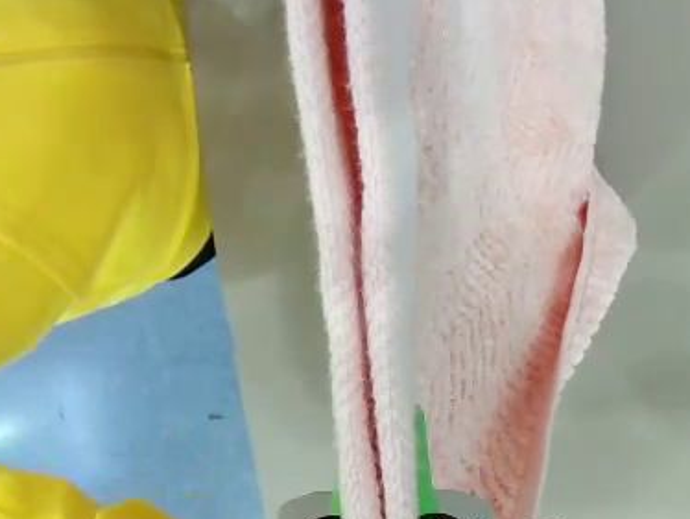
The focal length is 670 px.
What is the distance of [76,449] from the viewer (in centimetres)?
198.9

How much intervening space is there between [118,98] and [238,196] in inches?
5.51

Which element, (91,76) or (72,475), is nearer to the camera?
(91,76)

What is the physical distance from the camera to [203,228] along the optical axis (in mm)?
668

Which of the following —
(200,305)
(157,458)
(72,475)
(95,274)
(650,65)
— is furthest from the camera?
(72,475)

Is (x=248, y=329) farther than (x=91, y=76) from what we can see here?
Yes

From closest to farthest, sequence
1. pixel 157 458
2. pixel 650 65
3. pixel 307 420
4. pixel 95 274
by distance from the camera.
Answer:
pixel 650 65, pixel 95 274, pixel 307 420, pixel 157 458

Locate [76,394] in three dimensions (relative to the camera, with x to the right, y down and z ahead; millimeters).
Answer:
(-832, 409, 1930)

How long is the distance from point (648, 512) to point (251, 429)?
378mm

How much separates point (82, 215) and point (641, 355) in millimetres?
447

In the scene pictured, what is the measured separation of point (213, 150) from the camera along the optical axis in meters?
0.59

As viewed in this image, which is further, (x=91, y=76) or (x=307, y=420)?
(x=307, y=420)

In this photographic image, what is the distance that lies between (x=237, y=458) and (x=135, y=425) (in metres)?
0.35

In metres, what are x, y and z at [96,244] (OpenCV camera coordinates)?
(-0.200, -0.012, 0.515)

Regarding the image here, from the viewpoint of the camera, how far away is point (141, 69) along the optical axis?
1.725ft

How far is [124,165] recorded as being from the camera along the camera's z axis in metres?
0.53

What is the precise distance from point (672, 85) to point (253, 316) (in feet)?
1.33

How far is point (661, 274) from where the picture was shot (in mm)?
466

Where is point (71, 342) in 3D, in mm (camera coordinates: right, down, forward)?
(-826, 245, 1893)

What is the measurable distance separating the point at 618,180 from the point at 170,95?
38.1 centimetres

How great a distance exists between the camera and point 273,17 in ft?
1.77

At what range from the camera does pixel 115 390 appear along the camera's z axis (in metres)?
1.86

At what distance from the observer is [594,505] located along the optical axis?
20.53 inches
